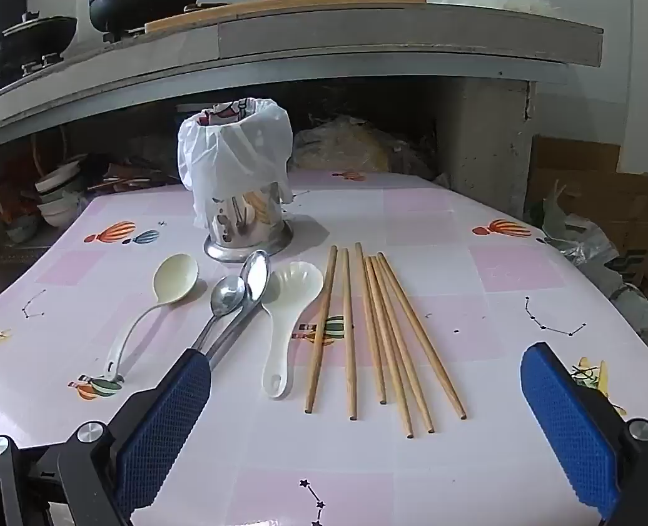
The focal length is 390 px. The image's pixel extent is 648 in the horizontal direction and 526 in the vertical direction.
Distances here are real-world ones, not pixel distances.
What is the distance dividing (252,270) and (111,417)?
20.8 centimetres

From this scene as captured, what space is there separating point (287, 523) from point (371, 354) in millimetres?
159

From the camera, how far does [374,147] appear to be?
2.397ft

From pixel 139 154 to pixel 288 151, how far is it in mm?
759

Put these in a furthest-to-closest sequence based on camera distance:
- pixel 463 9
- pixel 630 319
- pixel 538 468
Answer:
pixel 630 319 > pixel 463 9 > pixel 538 468

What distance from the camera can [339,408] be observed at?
26.5 centimetres

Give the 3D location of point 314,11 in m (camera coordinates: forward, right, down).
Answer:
(0.464, -0.022, -0.356)

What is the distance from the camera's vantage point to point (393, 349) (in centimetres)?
31.1

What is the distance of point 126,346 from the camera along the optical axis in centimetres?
33.7

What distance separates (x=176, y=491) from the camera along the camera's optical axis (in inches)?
8.12

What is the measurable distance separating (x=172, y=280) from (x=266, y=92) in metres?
0.767

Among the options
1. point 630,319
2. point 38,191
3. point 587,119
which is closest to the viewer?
point 630,319

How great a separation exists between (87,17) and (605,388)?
157.4cm

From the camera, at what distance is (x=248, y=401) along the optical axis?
10.93 inches

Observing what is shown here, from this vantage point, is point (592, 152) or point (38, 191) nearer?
point (38, 191)

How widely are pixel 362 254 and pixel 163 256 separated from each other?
0.869 ft

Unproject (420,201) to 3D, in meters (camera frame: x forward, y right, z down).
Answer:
(0.568, 0.147, -0.093)

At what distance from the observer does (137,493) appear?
67mm

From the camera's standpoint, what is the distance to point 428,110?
2.813 feet

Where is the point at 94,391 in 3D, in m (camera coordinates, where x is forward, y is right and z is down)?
(0.279, -0.202, 0.113)

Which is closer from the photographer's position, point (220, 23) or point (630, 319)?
point (220, 23)

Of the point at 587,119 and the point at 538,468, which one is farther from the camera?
the point at 587,119

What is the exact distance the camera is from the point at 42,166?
1059mm
